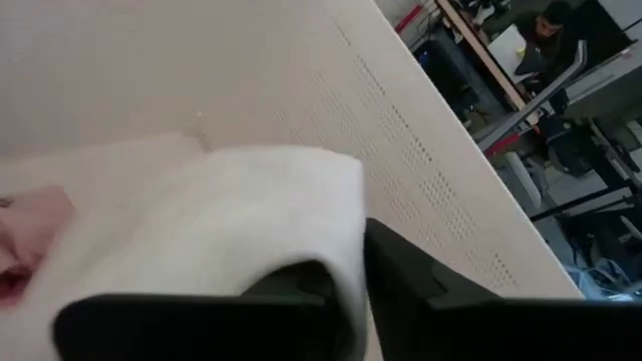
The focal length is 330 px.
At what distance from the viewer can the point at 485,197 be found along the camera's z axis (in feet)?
0.664

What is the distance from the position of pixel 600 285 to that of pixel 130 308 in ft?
10.589

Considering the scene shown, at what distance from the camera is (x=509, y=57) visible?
1.995 metres

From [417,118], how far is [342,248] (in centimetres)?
15.4

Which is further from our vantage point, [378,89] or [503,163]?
[503,163]

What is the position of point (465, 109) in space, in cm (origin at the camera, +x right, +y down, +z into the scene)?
(104.6, -51.1, 232.8)

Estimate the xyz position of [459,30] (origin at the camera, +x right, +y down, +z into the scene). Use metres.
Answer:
(0.911, -0.981, 2.108)

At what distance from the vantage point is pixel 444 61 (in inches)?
87.46

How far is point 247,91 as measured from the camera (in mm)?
272

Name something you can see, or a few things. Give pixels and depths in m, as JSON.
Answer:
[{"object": "white garment", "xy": [336, 236], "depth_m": 0.084}, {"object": "pink garment", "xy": [29, 241], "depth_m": 0.197}]

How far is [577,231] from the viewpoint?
8.574 ft

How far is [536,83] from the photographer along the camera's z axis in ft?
6.594

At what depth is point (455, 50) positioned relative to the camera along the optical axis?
225.1 cm

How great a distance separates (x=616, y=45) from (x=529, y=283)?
3202 mm

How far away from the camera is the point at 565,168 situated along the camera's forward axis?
2848mm

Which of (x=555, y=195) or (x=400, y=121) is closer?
(x=400, y=121)

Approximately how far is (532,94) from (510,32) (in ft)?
1.349

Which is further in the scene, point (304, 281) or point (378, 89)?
point (378, 89)
